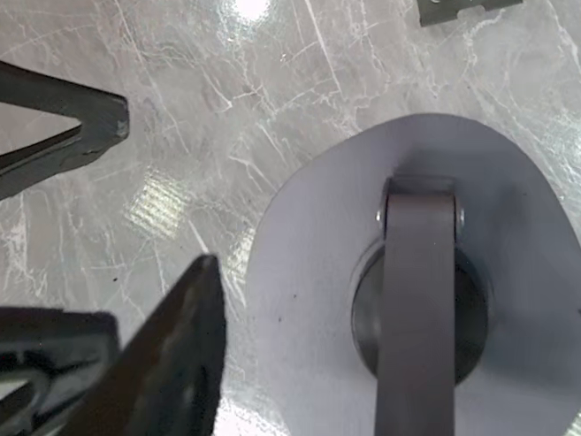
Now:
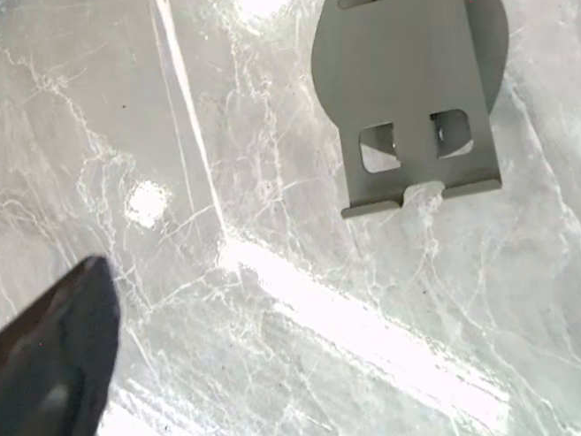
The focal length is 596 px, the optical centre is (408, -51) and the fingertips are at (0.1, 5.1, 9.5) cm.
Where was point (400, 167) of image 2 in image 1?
out of view
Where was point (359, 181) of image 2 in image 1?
[426, 9]
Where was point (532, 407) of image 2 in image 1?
[541, 153]
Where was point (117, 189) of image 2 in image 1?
[246, 34]
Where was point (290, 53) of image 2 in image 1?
out of view
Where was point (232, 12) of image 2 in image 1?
out of view
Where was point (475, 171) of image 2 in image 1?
out of view
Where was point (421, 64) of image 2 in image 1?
out of view
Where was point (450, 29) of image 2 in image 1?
out of view
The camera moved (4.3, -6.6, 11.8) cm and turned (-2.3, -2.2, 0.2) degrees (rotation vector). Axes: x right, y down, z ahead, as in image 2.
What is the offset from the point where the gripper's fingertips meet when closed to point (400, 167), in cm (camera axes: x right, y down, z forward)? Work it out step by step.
Match in image 1: out of view, so can't triangulate
Estimated depth ≈ 22.9 cm
Right of the camera ≈ -0.3 cm
Down from the camera ≈ 7.8 cm
Offset = (right, down, depth) - fingertips = (-0.3, 7.8, 22.9) - (0.1, 5.1, 9.5) = (-0.4, 2.7, 13.4) cm
Is that point where the fingertips would close? no
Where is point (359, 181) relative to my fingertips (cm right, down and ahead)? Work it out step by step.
Match in image 1: (426, 9)
Lens distortion: small
With the camera's turn undone = (426, 9) rotated by (2.3, 2.2, -0.2) degrees = (449, -15)
Disparity in y = -15 - 181 = -196 px
Pixels from centre = -15 - (-51) = 36 px
Depth = (focal length × move down - pixels from centre × move ahead) / disparity = (596 × (-6.6) - 36 × 11.8) / (-196) = (-3933.6 - 424.8) / (-196) = -4358.4 / (-196) = 22.2 cm
Right of the camera ≈ -1.8 cm
Down from the camera ≈ 8.1 cm
Offset = (right, down, depth) - fingertips = (-1.8, 8.1, 22.2) - (0.1, 5.1, 9.5) = (-1.9, 3.0, 12.7) cm
Is that point where the fingertips would close? no
